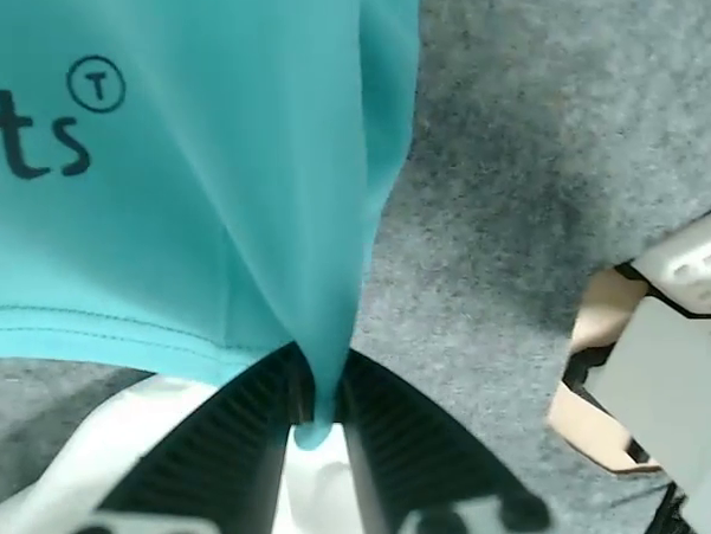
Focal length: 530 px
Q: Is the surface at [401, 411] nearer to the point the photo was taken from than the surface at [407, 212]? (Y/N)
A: Y
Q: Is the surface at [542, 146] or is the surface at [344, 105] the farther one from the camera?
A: surface at [542, 146]
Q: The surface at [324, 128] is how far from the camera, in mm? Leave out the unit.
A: 115
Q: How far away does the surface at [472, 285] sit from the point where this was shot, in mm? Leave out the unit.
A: 190
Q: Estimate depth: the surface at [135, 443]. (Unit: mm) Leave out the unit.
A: 165
